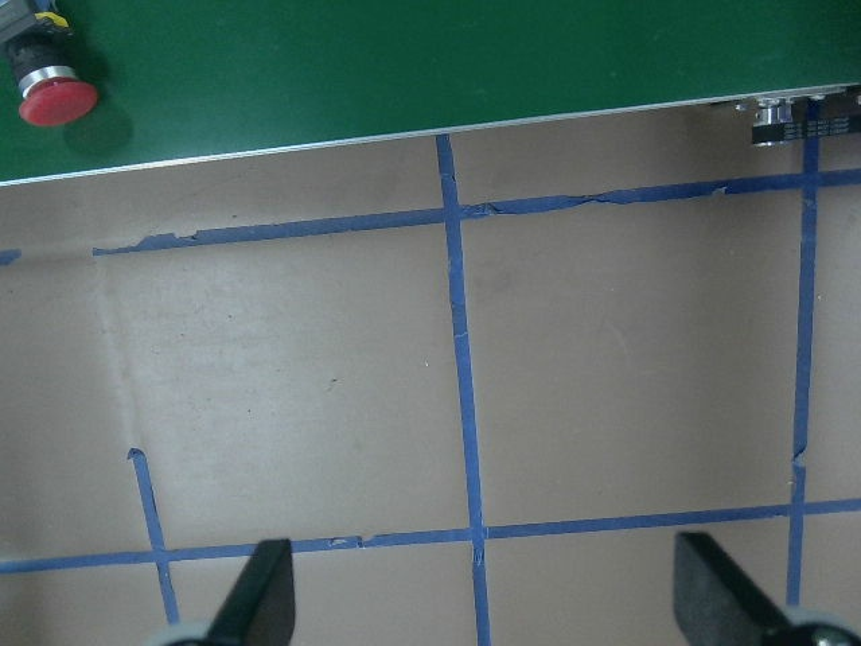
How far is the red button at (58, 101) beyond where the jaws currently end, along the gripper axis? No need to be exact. 19 centimetres
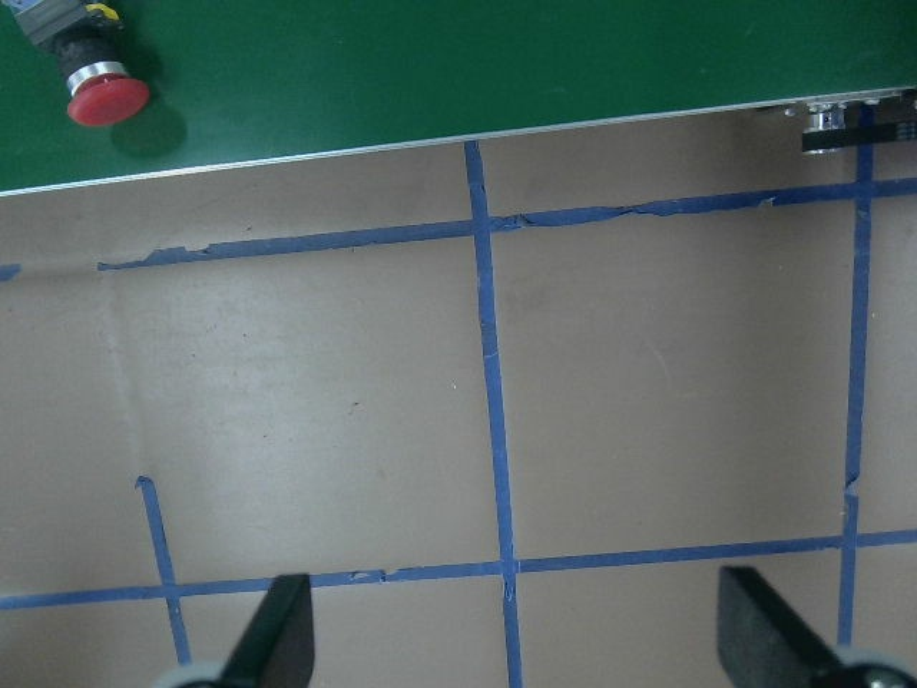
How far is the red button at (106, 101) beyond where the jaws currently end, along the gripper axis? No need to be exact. 18 centimetres
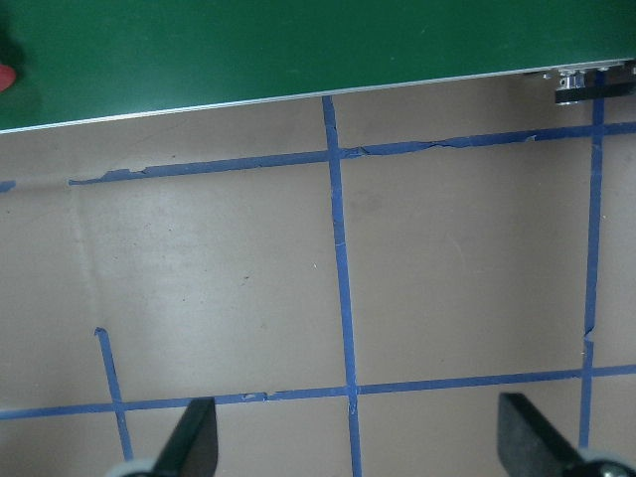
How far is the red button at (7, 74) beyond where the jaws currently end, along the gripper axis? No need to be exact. 19 centimetres
